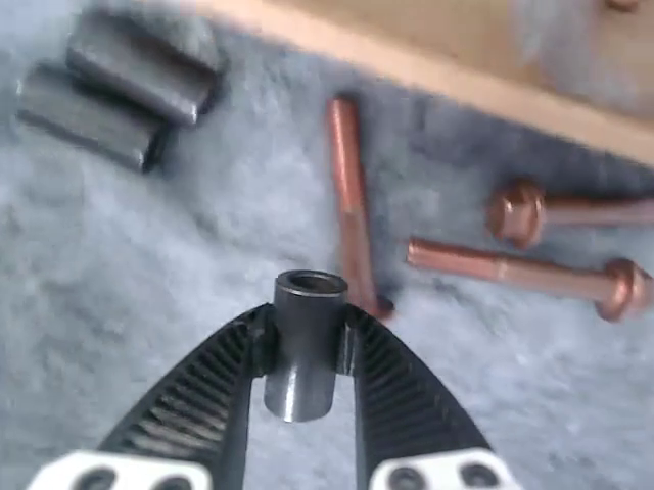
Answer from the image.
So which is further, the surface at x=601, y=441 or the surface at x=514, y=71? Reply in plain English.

Depth comparison of the surface at x=601, y=441 and the surface at x=514, y=71: the farther is the surface at x=601, y=441.

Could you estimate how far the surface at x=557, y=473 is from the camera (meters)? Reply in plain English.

Looking through the camera, the surface at x=557, y=473 is about 0.185 metres away.

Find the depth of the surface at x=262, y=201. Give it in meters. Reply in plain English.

The surface at x=262, y=201 lies at roughly 0.148 metres from the camera.

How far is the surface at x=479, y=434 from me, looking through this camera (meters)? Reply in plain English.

The camera sees the surface at x=479, y=434 at a depth of 0.087 metres.

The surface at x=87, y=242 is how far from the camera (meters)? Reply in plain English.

The photo places the surface at x=87, y=242 at a depth of 0.154 metres.

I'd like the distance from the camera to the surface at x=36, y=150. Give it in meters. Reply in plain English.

The z-distance from the camera to the surface at x=36, y=150 is 0.143 metres.

